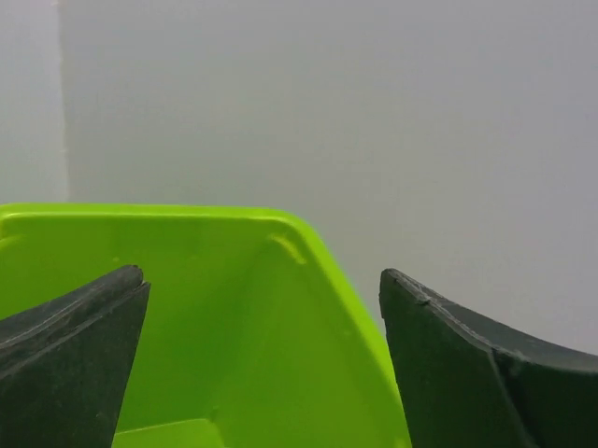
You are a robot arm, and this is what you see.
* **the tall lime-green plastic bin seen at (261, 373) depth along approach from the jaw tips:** 7.6cm
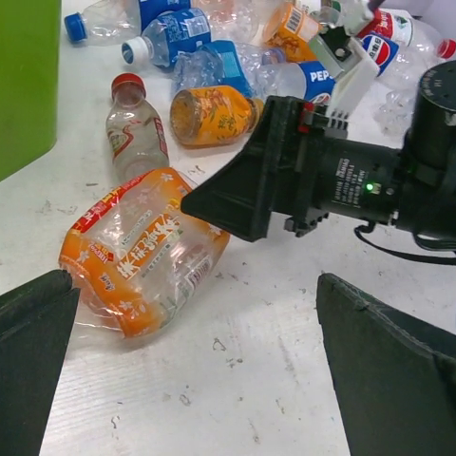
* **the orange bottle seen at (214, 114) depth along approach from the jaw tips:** 31.7cm
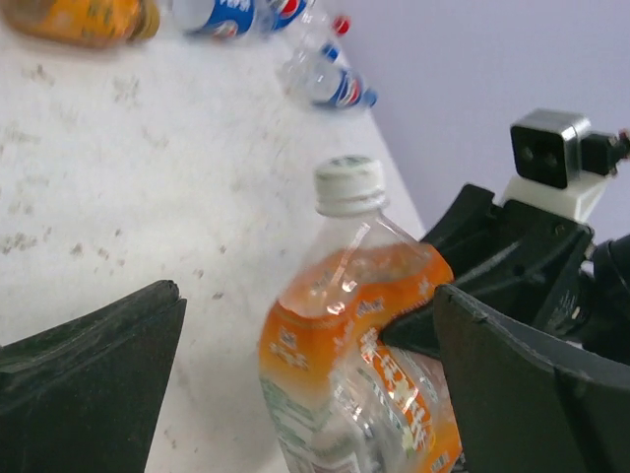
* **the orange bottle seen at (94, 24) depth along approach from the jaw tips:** 23.9cm
